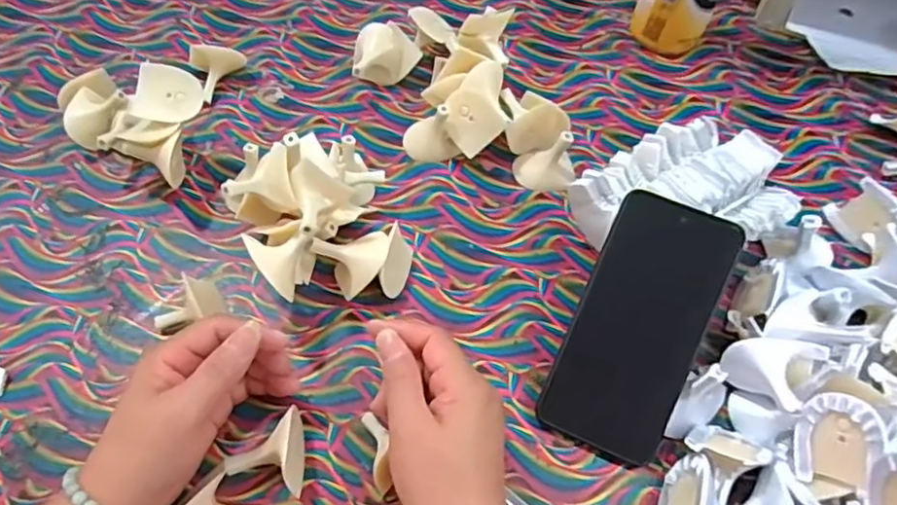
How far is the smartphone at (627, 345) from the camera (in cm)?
40.4
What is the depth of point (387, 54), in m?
0.535
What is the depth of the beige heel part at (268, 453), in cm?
38.5
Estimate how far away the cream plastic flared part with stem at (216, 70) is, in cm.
55.4
